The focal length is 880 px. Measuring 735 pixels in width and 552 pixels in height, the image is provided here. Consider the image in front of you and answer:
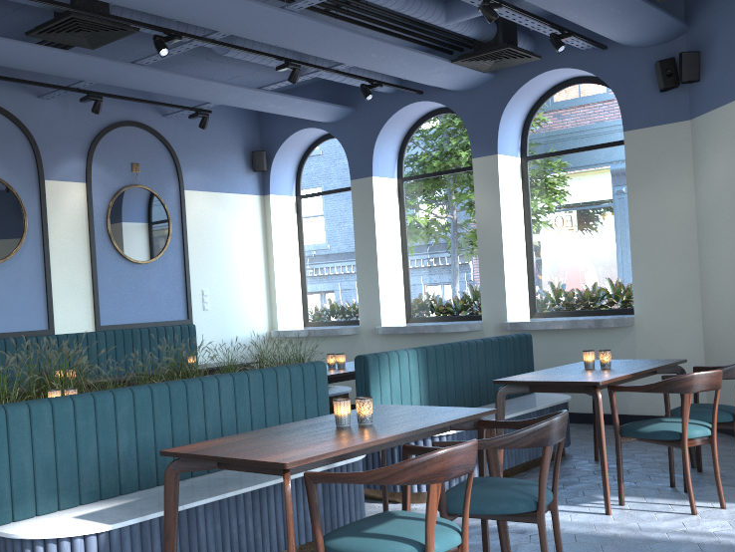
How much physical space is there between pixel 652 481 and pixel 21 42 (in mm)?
5637

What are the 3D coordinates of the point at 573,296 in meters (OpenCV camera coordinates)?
(2.08, 0.21, 9.06)

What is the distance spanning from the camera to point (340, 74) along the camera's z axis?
27.7ft

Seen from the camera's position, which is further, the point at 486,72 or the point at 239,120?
the point at 239,120

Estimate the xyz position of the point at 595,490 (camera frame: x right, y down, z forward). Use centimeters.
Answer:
(145, 137, 565)

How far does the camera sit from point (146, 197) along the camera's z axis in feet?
31.5

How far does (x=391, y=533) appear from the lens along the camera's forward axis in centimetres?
306

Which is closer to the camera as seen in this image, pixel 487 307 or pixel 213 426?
pixel 213 426

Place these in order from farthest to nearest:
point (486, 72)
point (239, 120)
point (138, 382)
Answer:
point (239, 120)
point (486, 72)
point (138, 382)

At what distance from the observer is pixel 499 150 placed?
903 cm

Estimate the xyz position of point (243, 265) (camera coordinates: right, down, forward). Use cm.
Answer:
(-151, -13, 1068)

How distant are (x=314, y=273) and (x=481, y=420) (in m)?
7.26

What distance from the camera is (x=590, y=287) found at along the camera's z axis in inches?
352

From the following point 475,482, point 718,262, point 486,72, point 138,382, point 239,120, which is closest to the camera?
point 475,482

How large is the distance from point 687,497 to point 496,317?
385cm

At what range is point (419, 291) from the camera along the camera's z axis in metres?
10.2

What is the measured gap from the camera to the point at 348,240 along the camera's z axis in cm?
1086

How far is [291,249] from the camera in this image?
11.2 metres

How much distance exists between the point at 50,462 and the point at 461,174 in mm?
6802

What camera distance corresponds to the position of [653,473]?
239 inches

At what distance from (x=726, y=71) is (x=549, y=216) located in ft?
7.96

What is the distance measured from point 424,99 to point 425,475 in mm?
7094

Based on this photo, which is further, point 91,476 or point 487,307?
point 487,307
